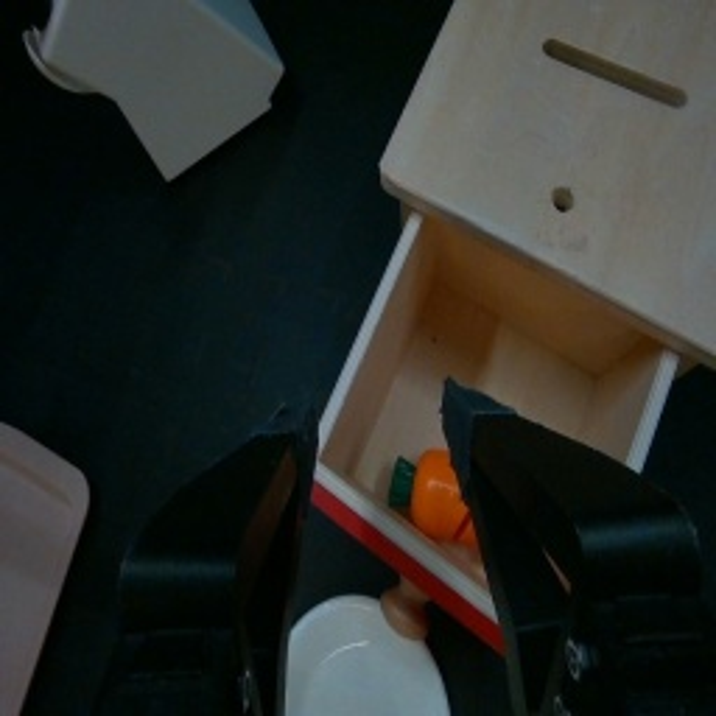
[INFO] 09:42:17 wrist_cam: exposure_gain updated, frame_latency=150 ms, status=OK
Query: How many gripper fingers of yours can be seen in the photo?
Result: Two fingers
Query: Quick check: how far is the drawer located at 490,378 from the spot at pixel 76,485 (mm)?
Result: 283mm
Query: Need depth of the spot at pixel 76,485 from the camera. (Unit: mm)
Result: 298mm
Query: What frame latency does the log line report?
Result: The log line reports a frame latency of 150 ms.
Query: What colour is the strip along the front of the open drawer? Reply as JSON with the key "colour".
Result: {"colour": "red"}
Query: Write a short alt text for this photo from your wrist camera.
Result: A robot gripper hovers over an open wooden drawer with an orange toy vegetable inside.
